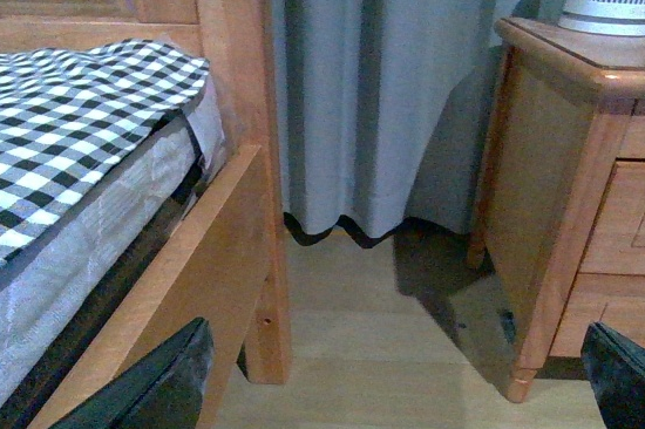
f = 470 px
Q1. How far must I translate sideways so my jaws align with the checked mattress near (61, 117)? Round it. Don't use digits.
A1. Left nineteen centimetres

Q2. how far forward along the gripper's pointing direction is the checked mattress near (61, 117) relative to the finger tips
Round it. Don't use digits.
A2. Twenty-one centimetres

